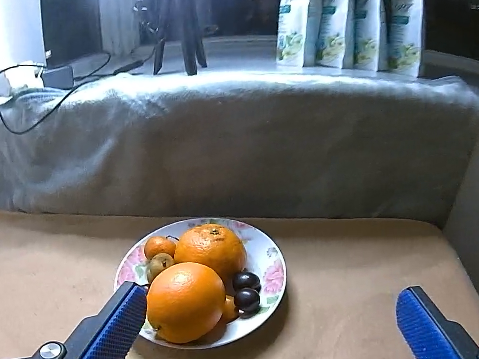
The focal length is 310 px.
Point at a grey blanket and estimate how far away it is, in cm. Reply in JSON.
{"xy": [271, 145], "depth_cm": 34.2}
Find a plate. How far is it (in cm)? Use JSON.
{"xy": [265, 259], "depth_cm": 32.4}
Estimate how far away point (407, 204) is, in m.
0.376
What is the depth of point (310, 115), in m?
0.322
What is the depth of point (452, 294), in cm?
28.6
